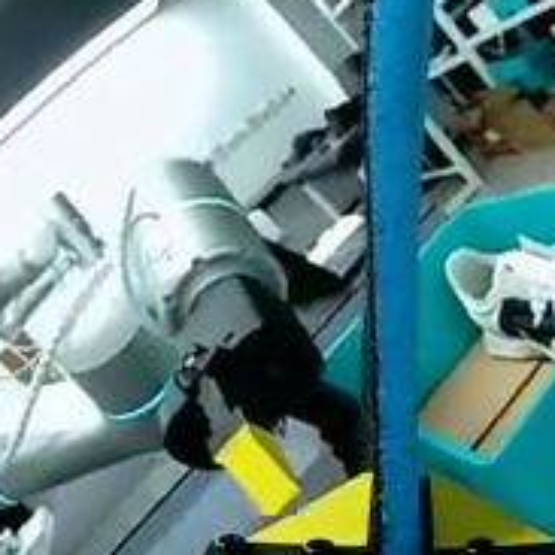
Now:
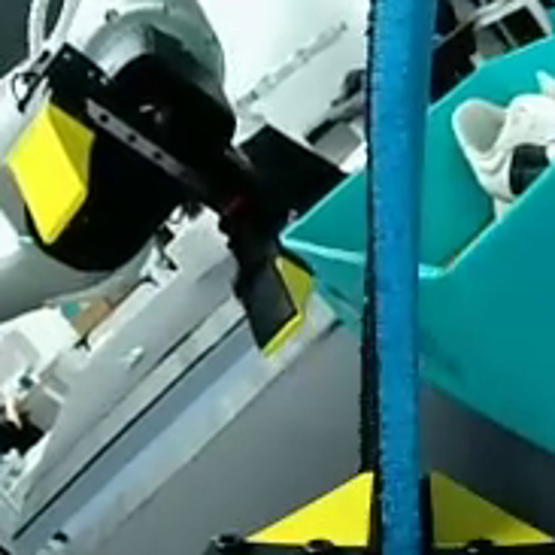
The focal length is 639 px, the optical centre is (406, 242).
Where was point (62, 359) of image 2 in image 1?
hidden
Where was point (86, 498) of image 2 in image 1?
out of view
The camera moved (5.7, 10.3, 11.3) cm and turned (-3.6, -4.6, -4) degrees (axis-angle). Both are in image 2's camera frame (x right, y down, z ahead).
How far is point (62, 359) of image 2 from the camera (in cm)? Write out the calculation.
Same point in image 1: hidden, so can't triangulate
Estimated depth ~ 364.8 cm
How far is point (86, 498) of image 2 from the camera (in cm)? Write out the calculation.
Same point in image 1: out of view, so can't triangulate
Estimated depth ~ 102.4 cm
